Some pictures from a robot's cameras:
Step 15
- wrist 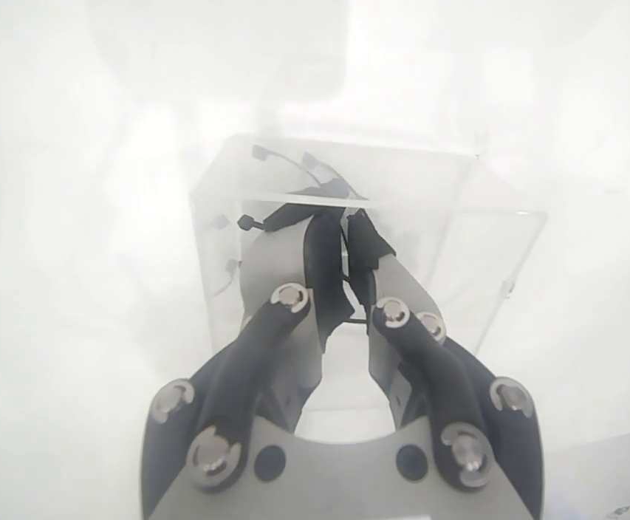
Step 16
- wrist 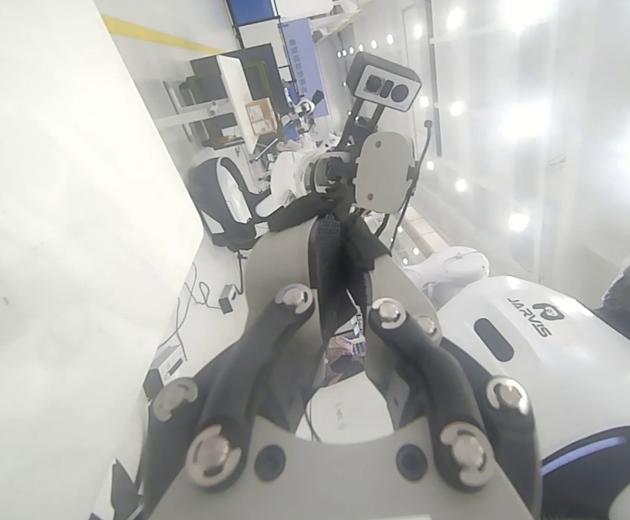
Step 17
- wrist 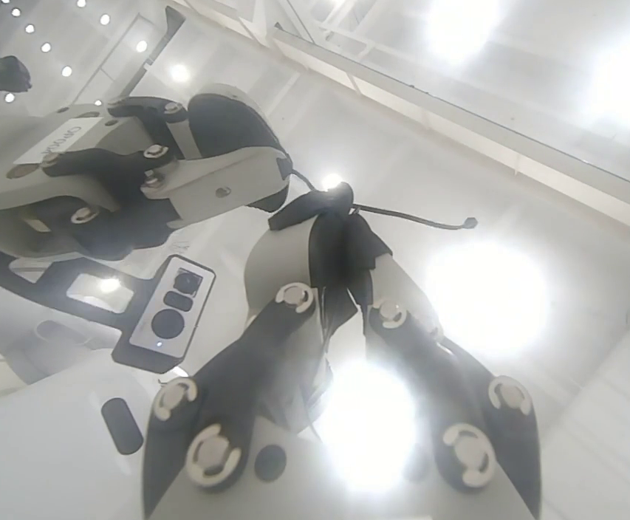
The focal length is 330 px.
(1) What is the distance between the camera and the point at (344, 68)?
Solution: 2827 millimetres
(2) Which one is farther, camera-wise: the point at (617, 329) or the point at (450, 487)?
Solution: The point at (617, 329)
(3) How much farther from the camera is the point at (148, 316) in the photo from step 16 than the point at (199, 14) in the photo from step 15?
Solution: 468 millimetres
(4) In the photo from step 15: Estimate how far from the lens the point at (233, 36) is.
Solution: 96 millimetres
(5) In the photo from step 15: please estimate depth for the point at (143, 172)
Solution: 121 millimetres
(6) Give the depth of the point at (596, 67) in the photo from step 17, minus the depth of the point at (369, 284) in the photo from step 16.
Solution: 1966 millimetres
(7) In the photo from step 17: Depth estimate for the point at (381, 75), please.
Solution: 2653 millimetres
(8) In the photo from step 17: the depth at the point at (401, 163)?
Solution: 3217 millimetres
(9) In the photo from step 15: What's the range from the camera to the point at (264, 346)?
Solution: 84 millimetres
